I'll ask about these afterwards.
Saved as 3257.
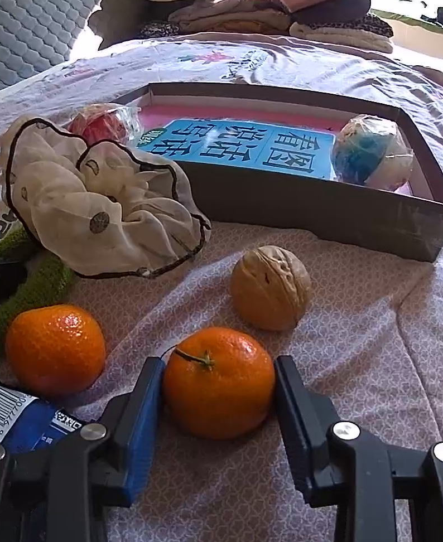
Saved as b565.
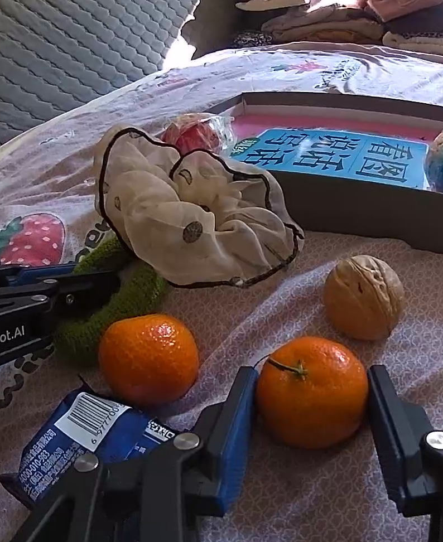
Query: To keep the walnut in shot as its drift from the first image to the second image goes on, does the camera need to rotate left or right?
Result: right
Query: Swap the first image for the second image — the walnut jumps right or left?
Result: right
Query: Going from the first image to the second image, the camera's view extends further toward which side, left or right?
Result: left
